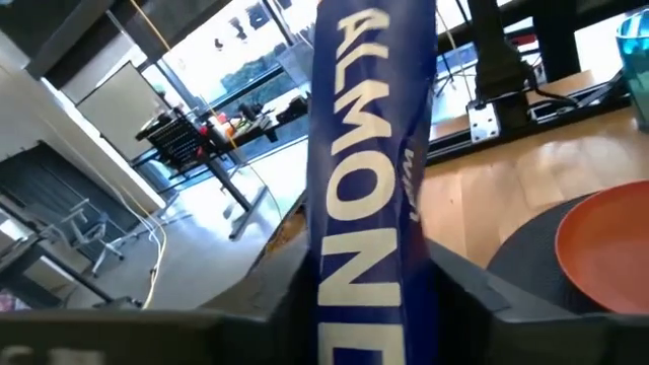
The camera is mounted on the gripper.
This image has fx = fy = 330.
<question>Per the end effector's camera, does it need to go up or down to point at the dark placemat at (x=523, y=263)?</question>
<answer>Down</answer>
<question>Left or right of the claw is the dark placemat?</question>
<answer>Right</answer>
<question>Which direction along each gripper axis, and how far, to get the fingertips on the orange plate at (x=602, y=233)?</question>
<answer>12.5 inches to the right, 5.1 inches down and 9.8 inches forward</answer>
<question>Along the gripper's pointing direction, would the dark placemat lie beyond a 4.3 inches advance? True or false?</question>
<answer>True</answer>
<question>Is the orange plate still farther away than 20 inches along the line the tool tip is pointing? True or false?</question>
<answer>False</answer>
